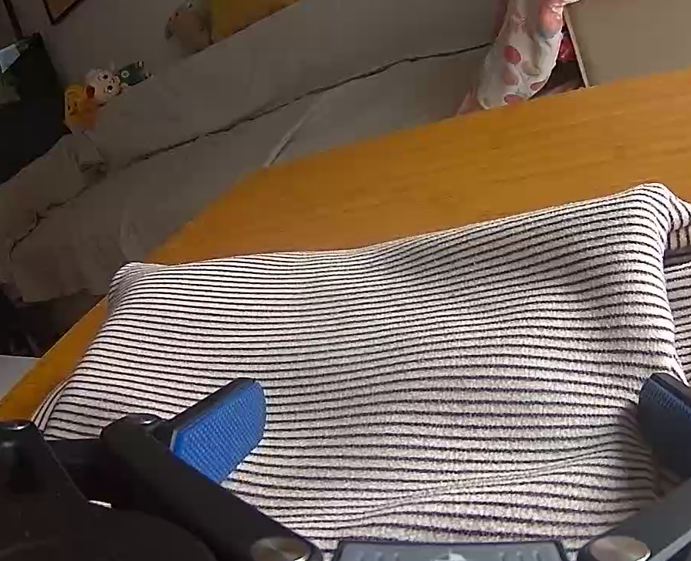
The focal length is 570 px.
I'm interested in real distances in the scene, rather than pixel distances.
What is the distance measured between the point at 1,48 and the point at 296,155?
2.481 metres

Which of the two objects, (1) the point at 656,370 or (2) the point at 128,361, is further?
(2) the point at 128,361

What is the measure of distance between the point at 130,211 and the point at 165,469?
4.597 feet

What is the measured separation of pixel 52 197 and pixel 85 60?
710mm

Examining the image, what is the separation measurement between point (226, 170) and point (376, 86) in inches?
14.43

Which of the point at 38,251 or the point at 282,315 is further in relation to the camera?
the point at 38,251

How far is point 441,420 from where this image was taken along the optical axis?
0.159 meters

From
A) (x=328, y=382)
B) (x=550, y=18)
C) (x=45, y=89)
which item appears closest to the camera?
(x=328, y=382)

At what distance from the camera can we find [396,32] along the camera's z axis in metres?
1.403

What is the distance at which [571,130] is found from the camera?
0.385m

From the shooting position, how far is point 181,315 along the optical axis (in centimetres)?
23.1

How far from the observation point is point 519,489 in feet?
0.428

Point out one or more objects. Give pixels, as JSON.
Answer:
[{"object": "grey sofa", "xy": [286, 90]}]

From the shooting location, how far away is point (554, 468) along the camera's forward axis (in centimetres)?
13.3

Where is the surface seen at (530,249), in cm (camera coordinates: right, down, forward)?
(6.5, -1.1, 19.4)

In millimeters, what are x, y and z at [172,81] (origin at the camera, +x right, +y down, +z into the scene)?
(-641, -694, 1921)

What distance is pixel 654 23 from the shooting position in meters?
0.574

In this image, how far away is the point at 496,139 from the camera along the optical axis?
17.10 inches
